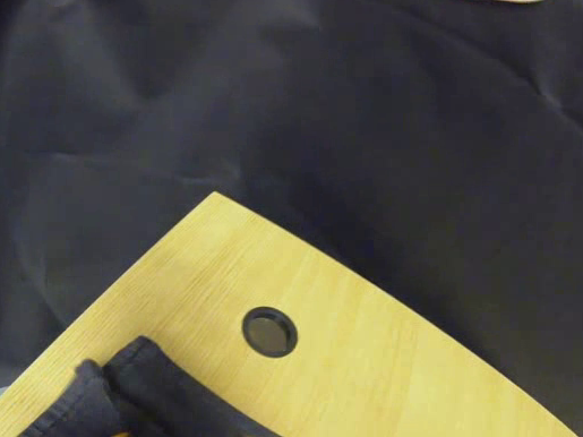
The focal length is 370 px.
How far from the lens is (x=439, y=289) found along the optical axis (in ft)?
1.478

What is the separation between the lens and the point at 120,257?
2.007ft

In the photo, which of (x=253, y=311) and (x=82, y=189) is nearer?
(x=253, y=311)

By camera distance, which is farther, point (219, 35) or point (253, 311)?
point (219, 35)

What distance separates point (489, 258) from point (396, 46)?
0.284 meters

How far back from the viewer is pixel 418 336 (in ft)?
1.346

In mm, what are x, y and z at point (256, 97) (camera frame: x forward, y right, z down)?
(462, -36, -184)

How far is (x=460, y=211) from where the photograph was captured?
1.295 ft

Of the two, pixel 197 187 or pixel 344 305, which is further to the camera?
pixel 197 187

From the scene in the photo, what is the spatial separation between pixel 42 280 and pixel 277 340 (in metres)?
0.535

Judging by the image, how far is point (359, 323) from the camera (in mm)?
386

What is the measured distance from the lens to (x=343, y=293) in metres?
0.414

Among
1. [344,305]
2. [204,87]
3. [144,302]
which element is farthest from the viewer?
[204,87]

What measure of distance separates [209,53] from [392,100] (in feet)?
0.774

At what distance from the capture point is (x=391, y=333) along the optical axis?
39.5 cm

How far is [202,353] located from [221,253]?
14.0cm

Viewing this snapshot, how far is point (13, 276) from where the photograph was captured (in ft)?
1.777

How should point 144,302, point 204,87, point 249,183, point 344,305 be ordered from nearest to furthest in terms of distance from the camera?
point 144,302 → point 344,305 → point 204,87 → point 249,183

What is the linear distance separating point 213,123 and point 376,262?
313 millimetres

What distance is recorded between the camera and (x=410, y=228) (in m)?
0.443

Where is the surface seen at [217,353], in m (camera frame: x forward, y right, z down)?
(0.284, -0.060, 0.131)

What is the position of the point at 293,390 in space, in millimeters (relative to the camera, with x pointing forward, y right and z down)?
(285, 9, 167)

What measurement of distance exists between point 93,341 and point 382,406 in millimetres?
282
